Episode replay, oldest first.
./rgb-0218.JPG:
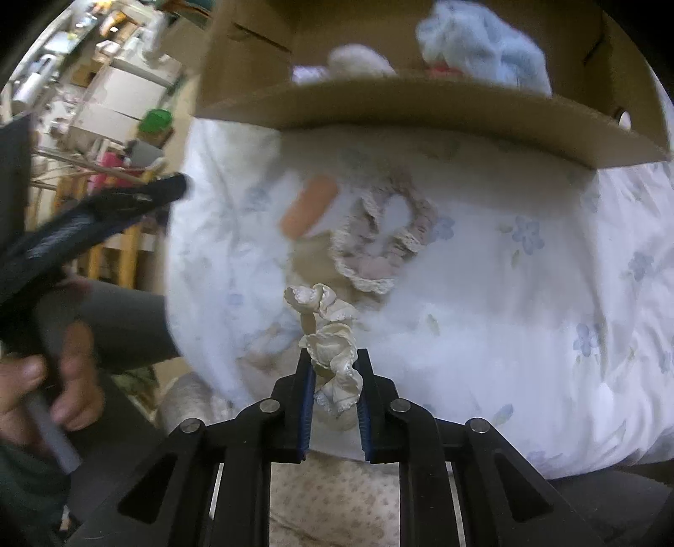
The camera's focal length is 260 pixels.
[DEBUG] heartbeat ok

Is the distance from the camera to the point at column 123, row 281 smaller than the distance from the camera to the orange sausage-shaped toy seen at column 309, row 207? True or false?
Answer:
false
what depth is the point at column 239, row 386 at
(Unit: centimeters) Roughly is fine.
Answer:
21 cm
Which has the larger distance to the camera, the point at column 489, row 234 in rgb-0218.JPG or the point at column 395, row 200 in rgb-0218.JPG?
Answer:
the point at column 395, row 200 in rgb-0218.JPG
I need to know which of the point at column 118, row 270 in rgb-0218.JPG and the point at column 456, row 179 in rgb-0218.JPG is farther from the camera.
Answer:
the point at column 118, row 270 in rgb-0218.JPG
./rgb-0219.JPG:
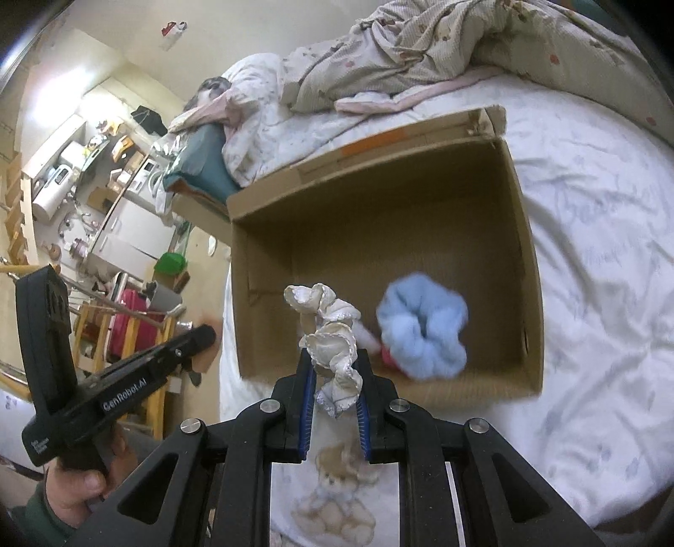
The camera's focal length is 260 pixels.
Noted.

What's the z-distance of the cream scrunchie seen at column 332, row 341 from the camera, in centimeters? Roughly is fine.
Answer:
11 cm
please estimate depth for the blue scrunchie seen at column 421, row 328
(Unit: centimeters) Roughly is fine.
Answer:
22 cm
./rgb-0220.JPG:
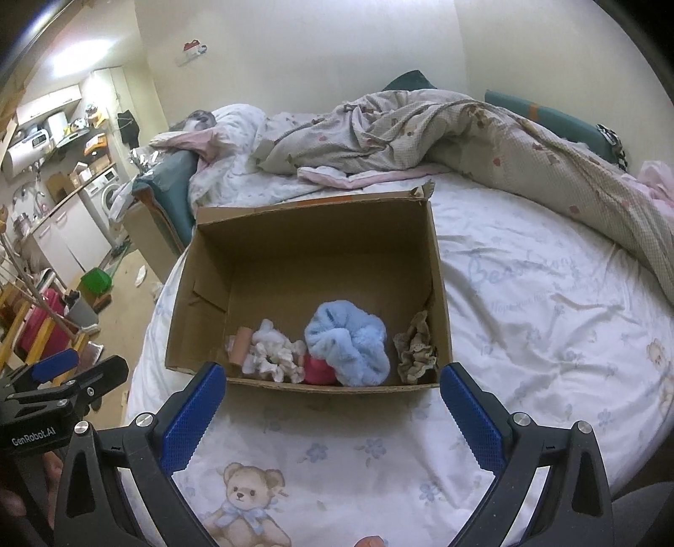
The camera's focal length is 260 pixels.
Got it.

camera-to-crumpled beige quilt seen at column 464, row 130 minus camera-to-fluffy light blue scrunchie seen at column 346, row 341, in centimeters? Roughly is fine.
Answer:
30 cm
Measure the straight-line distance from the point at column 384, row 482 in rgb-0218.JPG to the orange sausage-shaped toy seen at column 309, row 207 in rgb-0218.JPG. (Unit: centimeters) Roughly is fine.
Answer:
23 cm
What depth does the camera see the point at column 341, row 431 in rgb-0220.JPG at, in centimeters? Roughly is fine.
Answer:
25 cm
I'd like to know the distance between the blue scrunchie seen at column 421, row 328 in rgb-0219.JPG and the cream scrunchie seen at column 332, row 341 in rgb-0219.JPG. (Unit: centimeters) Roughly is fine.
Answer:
13 cm
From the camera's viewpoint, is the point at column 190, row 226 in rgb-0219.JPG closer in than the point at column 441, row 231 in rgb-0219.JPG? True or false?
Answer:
false
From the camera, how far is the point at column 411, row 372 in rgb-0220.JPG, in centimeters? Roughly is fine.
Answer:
25 cm
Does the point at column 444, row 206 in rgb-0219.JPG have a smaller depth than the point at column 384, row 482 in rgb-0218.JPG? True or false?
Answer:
false
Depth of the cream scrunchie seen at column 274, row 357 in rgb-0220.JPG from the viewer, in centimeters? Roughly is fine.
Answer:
28 cm
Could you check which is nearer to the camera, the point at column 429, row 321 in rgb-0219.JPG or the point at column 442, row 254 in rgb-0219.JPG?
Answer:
the point at column 429, row 321 in rgb-0219.JPG
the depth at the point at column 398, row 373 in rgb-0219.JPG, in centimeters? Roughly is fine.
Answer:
25 cm
